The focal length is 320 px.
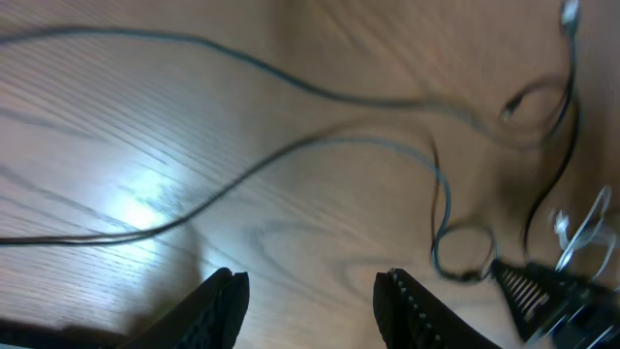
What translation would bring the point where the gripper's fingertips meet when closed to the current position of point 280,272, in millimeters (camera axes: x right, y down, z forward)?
(-35, 77, 260)

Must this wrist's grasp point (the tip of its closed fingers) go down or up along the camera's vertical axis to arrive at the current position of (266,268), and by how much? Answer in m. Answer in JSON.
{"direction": "down", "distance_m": 0.070}

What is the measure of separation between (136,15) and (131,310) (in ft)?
0.929

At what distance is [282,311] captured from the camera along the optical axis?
37.2 cm

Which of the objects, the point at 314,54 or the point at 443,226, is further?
the point at 443,226

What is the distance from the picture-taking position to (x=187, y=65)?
0.895 feet

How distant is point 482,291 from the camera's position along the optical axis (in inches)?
17.78

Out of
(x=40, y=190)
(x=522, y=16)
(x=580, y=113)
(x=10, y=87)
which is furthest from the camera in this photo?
(x=580, y=113)

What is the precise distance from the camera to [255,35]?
280 mm

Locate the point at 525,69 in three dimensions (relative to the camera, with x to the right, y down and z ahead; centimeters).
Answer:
(24.9, -12.3, 36.4)

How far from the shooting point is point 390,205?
1.207 feet

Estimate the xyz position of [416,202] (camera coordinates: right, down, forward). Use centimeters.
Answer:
(12.4, 3.3, 37.6)

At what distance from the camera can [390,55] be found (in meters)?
0.317

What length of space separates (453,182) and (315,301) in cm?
22.2

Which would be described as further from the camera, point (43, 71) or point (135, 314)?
point (135, 314)

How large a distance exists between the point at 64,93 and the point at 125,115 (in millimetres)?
47

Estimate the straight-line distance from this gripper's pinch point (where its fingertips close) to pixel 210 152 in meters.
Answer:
0.231

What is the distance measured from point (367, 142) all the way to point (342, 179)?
0.157 feet

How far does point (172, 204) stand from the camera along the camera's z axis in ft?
0.995

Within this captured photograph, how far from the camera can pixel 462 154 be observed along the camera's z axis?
0.374 m

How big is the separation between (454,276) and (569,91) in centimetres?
27.7

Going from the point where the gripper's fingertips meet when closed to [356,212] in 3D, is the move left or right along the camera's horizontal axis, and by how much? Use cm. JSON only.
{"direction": "right", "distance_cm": 5.1}

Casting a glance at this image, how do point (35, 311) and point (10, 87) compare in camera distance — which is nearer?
point (10, 87)

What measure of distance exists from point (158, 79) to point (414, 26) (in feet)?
0.816

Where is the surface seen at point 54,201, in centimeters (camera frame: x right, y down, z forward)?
(-22.8, 2.3, 27.6)

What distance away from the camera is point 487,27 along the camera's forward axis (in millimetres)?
336

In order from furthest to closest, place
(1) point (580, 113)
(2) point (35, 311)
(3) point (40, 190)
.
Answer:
(1) point (580, 113)
(2) point (35, 311)
(3) point (40, 190)
